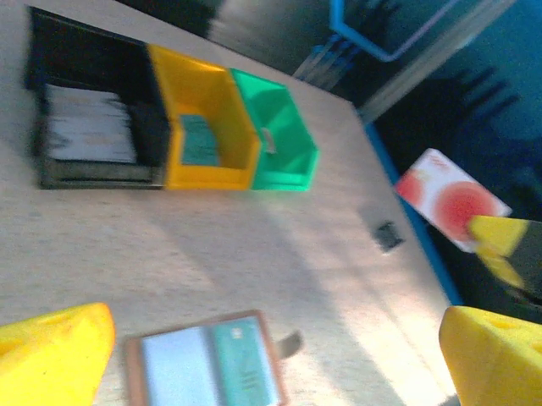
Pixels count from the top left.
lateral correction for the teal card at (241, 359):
left: 1.4 inches
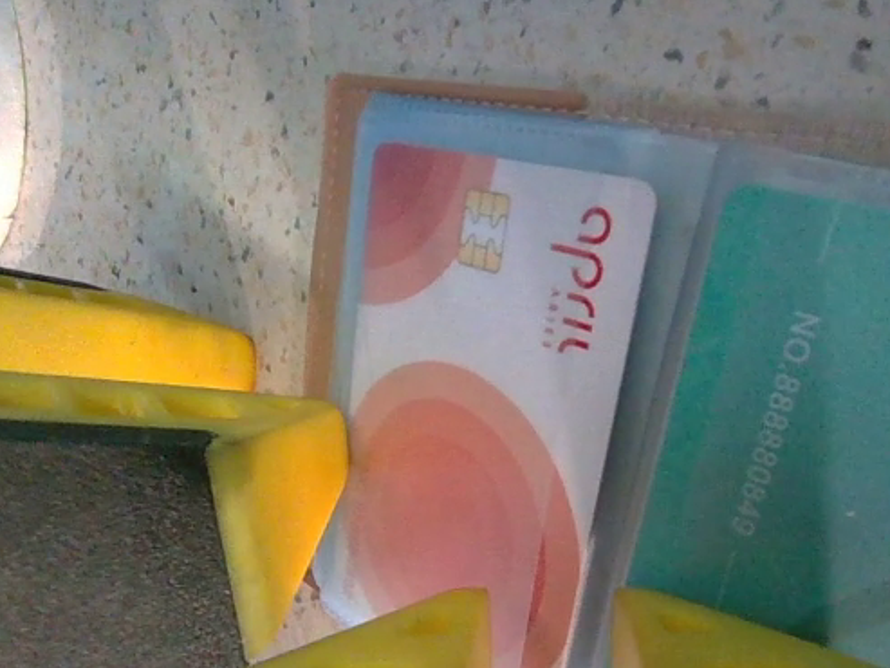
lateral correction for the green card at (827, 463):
right: 1.2 inches
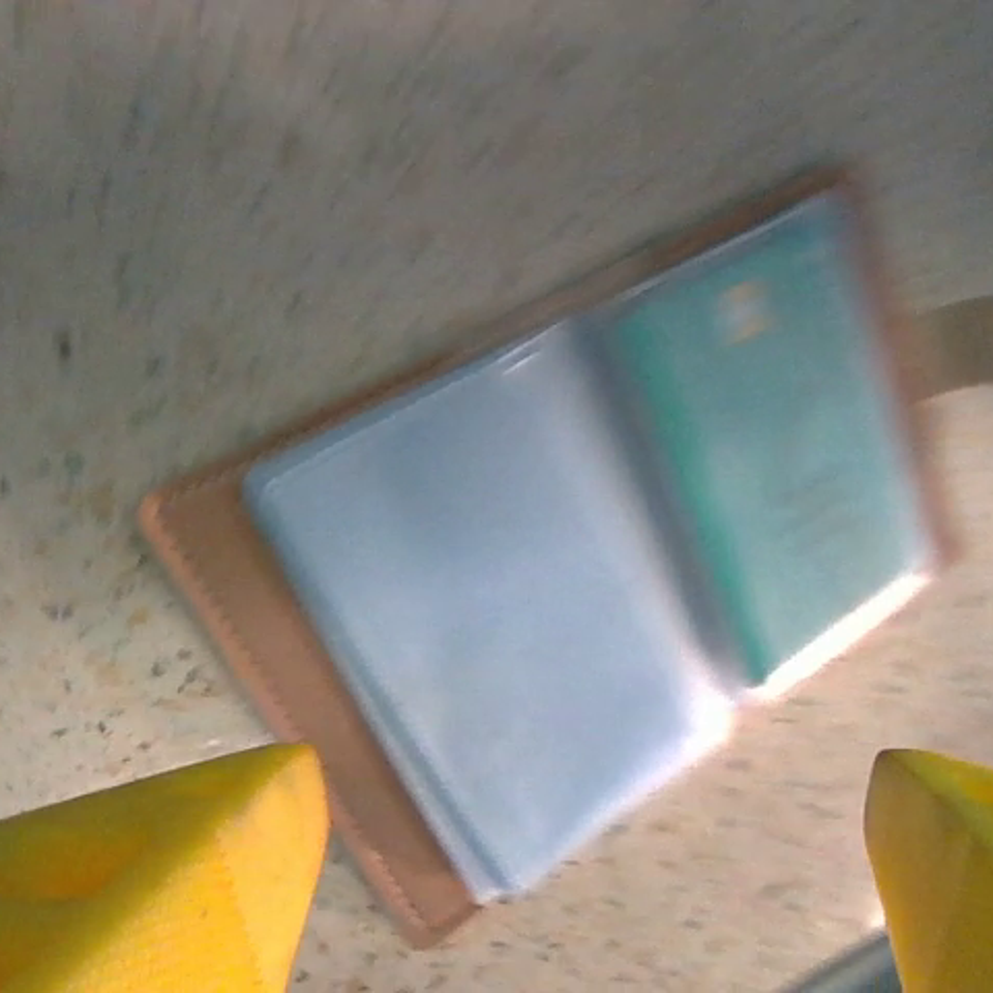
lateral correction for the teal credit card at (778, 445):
right: 1.5 inches
